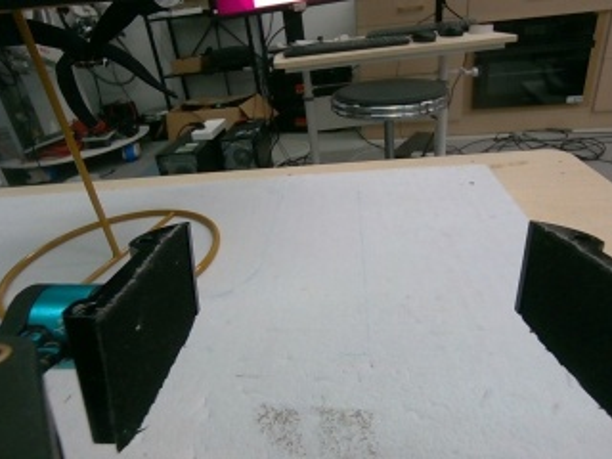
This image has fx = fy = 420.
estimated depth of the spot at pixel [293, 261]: 11.3 inches
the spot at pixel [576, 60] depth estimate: 87.0 inches
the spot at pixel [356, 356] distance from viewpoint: 8.1 inches
